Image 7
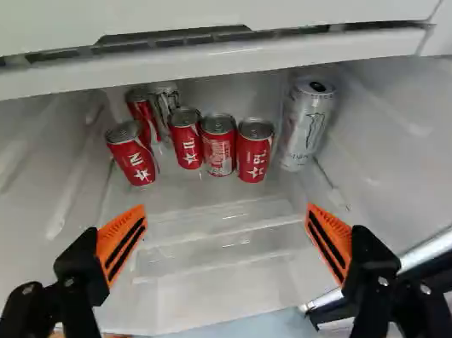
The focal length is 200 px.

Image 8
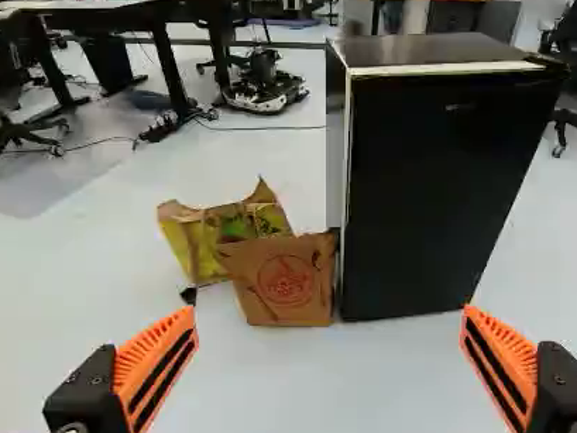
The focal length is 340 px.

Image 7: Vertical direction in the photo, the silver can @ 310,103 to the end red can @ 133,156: down.
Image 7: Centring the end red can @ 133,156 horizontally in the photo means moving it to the right.
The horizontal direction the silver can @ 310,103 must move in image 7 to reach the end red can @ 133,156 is left.
